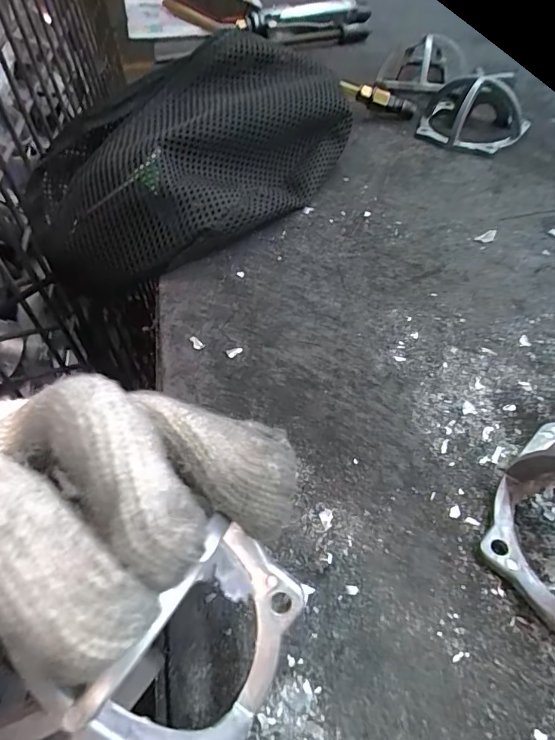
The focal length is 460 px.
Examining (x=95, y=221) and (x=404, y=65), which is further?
(x=404, y=65)

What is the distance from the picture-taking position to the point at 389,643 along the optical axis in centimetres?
15.4

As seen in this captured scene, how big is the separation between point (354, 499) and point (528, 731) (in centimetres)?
8.6

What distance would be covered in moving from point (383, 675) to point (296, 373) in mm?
129

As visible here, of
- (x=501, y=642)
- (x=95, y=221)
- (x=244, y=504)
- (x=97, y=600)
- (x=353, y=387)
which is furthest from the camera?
(x=95, y=221)

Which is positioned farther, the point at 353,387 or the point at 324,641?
the point at 353,387

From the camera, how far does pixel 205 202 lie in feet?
0.881

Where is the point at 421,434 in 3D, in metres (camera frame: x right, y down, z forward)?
(0.065, 0.029, 0.206)

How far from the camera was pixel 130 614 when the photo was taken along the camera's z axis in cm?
9.2

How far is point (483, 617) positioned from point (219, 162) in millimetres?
289

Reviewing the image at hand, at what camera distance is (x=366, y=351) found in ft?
0.781

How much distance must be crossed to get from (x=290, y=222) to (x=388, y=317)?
0.105 metres

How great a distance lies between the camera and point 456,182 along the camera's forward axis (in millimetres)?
338

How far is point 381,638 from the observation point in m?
0.155

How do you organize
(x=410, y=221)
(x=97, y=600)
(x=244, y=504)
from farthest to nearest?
1. (x=410, y=221)
2. (x=244, y=504)
3. (x=97, y=600)

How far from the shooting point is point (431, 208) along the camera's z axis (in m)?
0.317

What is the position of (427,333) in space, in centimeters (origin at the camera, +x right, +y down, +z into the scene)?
(8.0, -1.9, 24.5)

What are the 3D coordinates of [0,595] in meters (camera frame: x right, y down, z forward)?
(-0.054, 0.044, 0.090)

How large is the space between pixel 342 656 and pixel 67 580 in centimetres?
10.2

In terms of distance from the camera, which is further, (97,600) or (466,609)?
(466,609)

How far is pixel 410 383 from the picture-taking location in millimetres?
224

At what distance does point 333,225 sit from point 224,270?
0.086 metres

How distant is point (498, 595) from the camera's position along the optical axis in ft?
0.534
